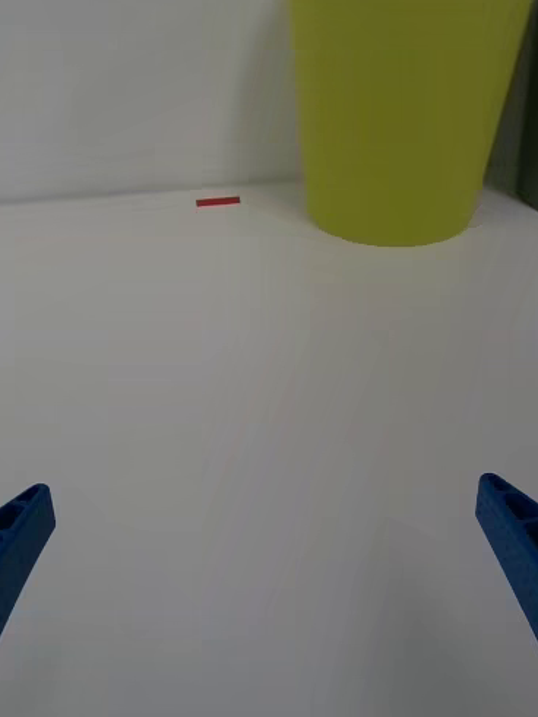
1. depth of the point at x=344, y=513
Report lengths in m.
0.279 m
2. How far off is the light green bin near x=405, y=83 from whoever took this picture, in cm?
40.8 cm
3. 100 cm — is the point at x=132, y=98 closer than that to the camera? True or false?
True
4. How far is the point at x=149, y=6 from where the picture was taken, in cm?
50.5 cm
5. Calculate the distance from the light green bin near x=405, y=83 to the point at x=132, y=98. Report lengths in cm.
28.3 cm
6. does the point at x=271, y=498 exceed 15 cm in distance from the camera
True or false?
True
